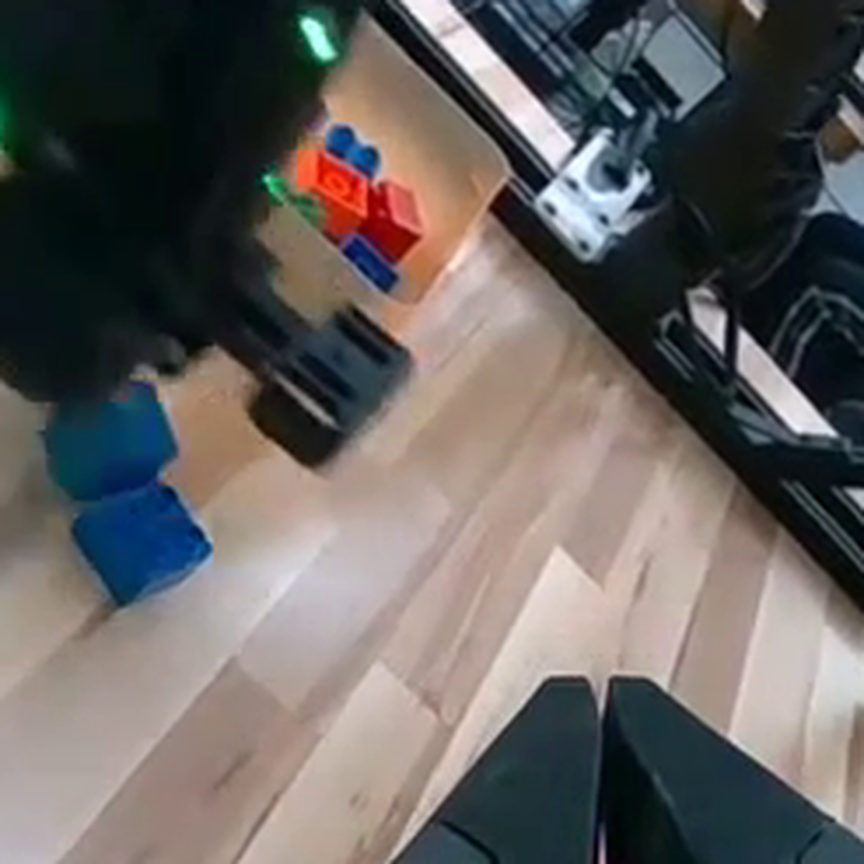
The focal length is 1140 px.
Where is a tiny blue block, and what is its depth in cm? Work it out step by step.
Pixel: (138, 540)
Endpoints: (91, 566), (192, 516)
Apparent size = √((192 - 91)² + (566 - 516)²) = 113 px
True size ≈ 3.6 cm
Distance = focal length × true size / apparent size = 1140 × 3.6 / 113 = 36.3 cm
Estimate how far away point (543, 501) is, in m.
0.57
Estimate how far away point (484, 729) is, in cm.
46.4
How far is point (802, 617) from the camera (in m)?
0.70
